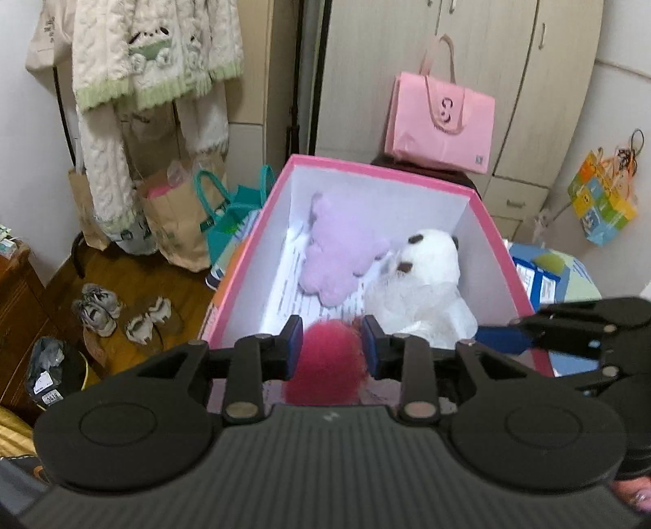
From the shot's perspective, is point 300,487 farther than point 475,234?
No

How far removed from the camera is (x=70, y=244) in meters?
1.005

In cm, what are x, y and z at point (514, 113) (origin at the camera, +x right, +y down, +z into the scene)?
(68.0, -50.4, 87.3)

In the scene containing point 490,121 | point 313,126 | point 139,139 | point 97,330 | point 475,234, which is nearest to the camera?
point 475,234

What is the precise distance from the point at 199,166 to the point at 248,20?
53.6 centimetres

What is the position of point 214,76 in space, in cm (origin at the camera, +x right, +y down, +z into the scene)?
(-34.6, -52.6, 75.8)

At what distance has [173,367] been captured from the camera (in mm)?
83

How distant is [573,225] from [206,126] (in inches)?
57.90

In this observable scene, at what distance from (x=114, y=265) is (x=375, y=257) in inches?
51.53

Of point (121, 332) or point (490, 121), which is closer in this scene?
point (490, 121)

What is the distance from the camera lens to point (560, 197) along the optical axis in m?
1.030

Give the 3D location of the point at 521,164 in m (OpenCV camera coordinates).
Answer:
(0.779, -0.349, 1.010)

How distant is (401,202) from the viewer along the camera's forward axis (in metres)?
0.329

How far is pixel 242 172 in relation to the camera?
1.182 metres

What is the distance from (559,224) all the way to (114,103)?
1605mm

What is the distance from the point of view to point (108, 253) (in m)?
1.175

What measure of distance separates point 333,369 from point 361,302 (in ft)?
0.600

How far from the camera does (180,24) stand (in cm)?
54.4

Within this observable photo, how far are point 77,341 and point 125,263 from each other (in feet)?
1.624

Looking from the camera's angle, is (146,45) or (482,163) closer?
(146,45)

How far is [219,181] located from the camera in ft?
3.147

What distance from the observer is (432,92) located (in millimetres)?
785

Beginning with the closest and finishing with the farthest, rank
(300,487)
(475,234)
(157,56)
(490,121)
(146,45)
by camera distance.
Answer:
(300,487)
(475,234)
(146,45)
(157,56)
(490,121)
